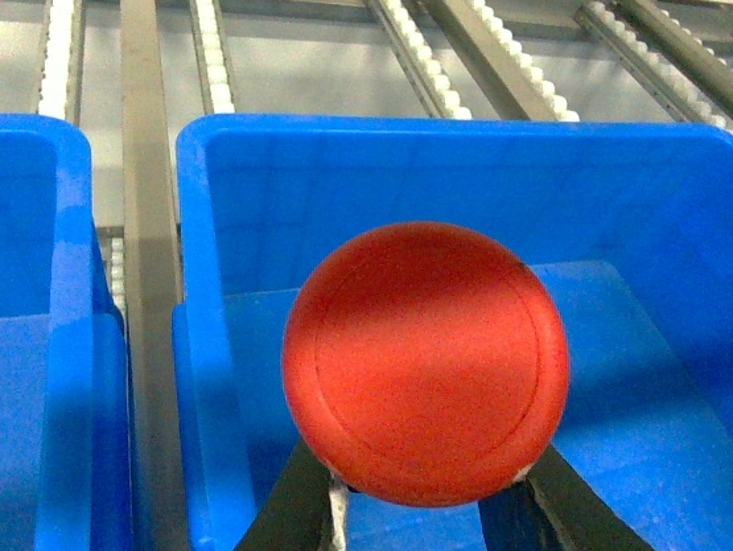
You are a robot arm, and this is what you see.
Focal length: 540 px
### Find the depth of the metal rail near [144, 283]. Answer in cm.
40.3 cm.

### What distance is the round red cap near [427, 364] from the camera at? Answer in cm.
6.6 cm or so.

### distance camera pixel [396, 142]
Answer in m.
Pixel [396, 142] sits about 0.330 m away.

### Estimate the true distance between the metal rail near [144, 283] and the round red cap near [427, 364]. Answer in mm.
Best guess: 380 mm.

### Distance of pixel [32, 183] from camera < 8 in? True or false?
false

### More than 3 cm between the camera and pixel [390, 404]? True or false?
true

